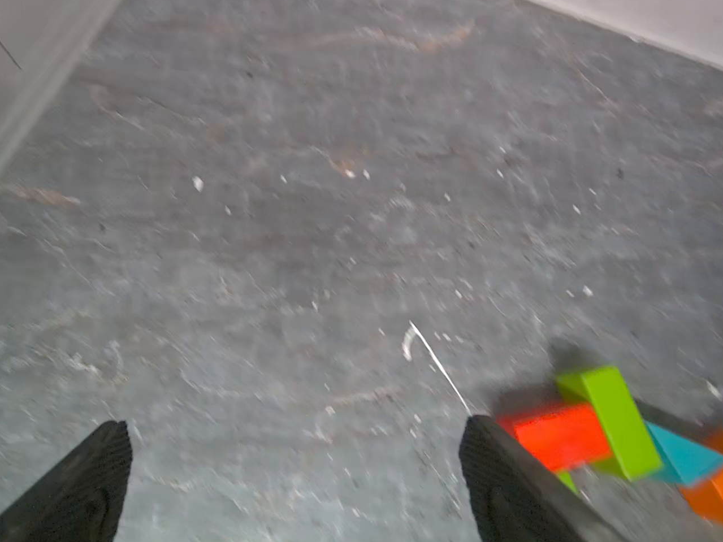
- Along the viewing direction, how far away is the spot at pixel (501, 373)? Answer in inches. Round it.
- 12 inches.
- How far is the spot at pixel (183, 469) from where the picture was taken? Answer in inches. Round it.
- 10 inches.
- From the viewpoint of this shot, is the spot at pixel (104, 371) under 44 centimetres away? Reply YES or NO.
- YES.
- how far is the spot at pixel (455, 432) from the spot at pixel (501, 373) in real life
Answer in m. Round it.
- 0.05 metres.
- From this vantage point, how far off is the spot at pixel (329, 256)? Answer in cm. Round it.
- 30 centimetres.
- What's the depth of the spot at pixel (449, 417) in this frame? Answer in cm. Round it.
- 30 centimetres.
